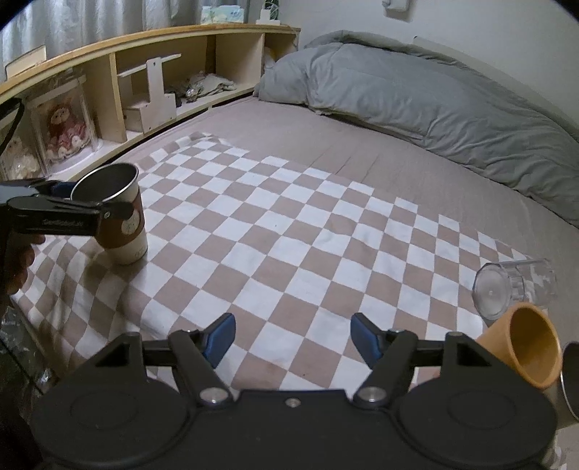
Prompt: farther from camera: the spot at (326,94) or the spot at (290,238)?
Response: spot at (326,94)

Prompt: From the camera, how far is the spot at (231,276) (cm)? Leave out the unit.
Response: 28.5

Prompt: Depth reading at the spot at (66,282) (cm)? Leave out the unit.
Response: 25.9

